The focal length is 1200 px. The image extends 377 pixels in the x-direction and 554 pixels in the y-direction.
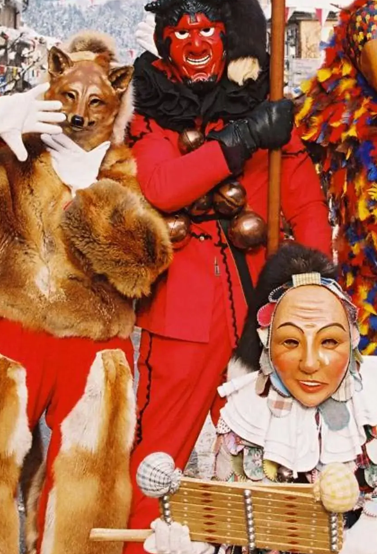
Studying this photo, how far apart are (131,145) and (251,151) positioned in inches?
18.4

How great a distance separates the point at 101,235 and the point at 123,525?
2.83 feet

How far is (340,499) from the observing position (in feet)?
8.86

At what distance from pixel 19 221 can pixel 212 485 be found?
3.65 ft

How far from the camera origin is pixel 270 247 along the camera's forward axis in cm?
355

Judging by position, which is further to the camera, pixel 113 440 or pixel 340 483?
pixel 113 440

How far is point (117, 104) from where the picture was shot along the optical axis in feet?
11.8

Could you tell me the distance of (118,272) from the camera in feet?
11.3

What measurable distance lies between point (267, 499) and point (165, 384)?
0.87m

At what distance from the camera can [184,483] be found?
2831 mm

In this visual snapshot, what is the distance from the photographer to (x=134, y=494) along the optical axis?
3654mm

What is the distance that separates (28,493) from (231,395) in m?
1.02

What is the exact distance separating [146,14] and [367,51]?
0.80 metres

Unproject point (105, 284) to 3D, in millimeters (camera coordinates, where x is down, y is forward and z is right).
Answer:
(22, 3540, -243)

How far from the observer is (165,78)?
365 centimetres

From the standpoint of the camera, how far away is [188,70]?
3.58 m

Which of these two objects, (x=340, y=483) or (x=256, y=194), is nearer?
(x=340, y=483)

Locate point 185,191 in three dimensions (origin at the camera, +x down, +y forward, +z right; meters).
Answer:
(-0.24, 3.43, -0.01)

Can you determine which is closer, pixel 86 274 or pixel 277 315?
pixel 277 315

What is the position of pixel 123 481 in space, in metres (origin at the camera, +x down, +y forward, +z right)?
(0.60, 3.57, -0.19)

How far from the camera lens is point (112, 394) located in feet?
11.6
